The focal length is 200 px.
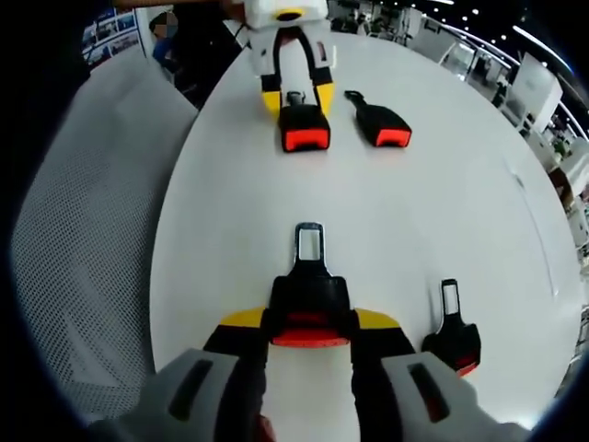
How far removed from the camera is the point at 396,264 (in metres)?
0.141

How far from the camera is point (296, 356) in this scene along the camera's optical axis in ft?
0.367

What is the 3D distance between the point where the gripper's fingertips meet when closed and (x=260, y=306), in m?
0.033

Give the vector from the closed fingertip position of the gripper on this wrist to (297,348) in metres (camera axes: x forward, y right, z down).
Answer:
(-0.011, -0.007, 0.023)

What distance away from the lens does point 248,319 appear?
90mm

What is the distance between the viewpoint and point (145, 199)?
0.179 m

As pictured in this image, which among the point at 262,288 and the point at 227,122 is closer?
the point at 262,288

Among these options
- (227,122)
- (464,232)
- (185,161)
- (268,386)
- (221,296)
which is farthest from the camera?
(227,122)

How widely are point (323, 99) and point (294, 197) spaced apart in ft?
0.414

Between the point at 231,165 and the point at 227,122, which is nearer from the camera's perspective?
the point at 231,165

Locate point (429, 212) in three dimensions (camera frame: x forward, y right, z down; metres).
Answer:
(0.163, 0.126, -0.013)

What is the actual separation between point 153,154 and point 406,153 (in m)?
0.327

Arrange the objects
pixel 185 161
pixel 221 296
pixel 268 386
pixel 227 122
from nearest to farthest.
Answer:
pixel 268 386, pixel 221 296, pixel 185 161, pixel 227 122

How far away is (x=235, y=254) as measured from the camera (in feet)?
0.482

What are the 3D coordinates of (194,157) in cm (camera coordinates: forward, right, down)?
(20.3, -13.1, -8.4)

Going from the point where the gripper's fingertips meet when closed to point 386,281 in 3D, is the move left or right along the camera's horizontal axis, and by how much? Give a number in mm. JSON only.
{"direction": "right", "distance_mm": 61}

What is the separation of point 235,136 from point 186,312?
20.2 centimetres

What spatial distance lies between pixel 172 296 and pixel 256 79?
0.404m

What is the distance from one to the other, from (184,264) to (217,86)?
0.387 metres

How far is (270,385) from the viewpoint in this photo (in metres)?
0.101

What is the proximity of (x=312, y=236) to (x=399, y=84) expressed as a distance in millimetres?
436

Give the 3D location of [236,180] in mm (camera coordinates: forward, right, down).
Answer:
(181, -64, -44)

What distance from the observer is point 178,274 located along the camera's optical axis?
0.138 meters

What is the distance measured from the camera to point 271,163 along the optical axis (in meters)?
0.191

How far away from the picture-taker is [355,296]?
0.430 ft

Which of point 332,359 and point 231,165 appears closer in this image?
point 332,359

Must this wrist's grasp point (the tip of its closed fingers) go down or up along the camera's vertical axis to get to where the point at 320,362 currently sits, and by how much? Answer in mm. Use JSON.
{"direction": "down", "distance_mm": 33}
